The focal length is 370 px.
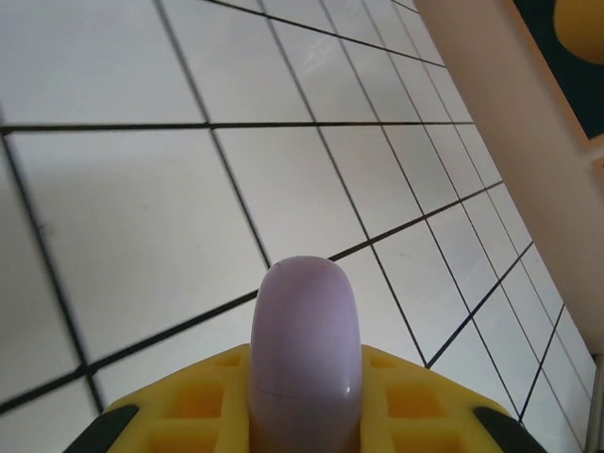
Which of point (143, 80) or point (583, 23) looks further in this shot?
point (583, 23)

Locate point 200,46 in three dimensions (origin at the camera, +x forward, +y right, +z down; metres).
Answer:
(0.237, -0.064, -0.116)

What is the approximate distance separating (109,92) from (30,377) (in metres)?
0.131

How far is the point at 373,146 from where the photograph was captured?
13.25 inches

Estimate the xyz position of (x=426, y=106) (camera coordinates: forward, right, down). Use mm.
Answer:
(464, 157, -153)

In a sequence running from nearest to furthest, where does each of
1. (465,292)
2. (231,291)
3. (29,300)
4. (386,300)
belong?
(29,300)
(231,291)
(386,300)
(465,292)

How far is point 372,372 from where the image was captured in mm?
75

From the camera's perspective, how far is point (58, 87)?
0.548 feet

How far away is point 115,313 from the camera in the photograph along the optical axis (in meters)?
0.149

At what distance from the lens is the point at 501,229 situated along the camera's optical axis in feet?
1.581

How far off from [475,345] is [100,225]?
1.025ft

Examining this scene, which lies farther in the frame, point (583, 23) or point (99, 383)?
point (583, 23)

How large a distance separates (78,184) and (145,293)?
54mm

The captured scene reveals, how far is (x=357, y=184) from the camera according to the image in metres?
0.298

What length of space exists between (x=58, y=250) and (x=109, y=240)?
19 mm

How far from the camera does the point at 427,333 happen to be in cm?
28.8

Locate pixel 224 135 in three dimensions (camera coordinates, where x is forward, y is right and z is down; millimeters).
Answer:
(223, -45, -56)

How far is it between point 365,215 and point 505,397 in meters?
0.213

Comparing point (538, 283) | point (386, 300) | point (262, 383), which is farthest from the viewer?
point (538, 283)

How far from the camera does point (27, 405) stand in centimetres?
12.2

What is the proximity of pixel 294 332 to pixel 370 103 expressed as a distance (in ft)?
1.118

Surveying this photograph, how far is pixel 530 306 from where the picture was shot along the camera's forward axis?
45.2 centimetres

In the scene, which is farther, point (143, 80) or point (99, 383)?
point (143, 80)
